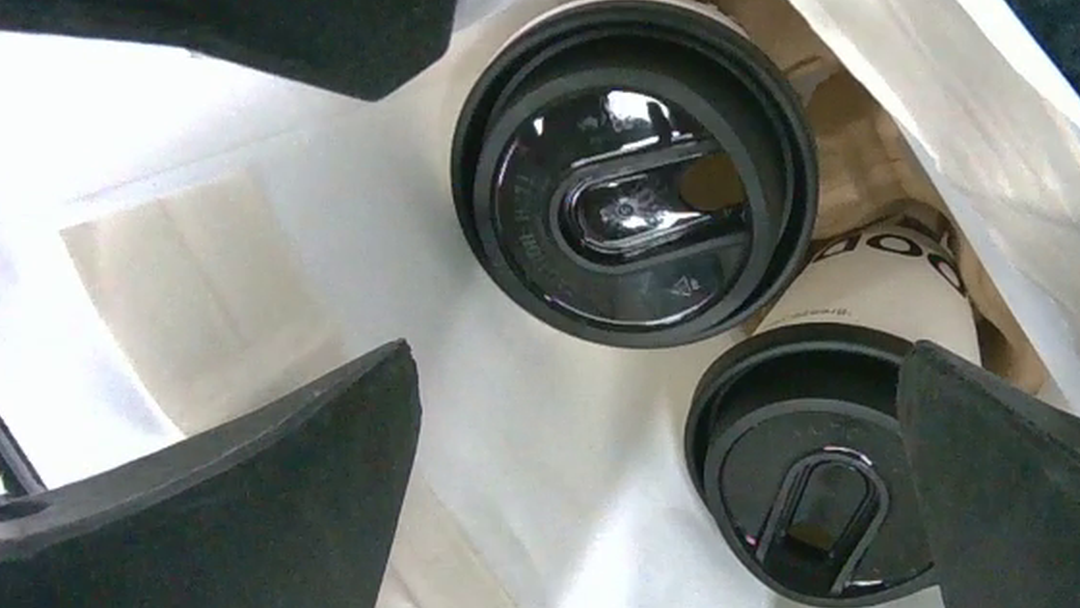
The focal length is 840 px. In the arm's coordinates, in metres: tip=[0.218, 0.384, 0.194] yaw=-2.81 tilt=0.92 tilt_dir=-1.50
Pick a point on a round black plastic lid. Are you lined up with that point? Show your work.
Round black plastic lid: pixel (799, 468)
Going straight down, the gripper lands at: (586, 332)
Error right in the picture: about 0.052 m
Error up in the picture: about -0.035 m
Picture right, in the arm's axes = (cos(yaw), sin(yaw)) = (cos(-2.81), sin(-2.81)) = (-0.946, -0.326)
Picture up, in the arm's axes = (-sin(yaw), cos(yaw)) = (0.326, -0.946)
Move = error right * picture right + error up * picture up = 0.052 * (-0.946, -0.326) + (-0.035) * (0.326, -0.946) = (-0.061, 0.016) m
Target = tip + move = (0.218, 0.384) + (-0.061, 0.016) = (0.157, 0.400) m
Distance to move = sqrt((-0.061)^2 + 0.016^2) = 0.063 m
Lined up (within 0.02 m)? 0.063 >= 0.02, so no
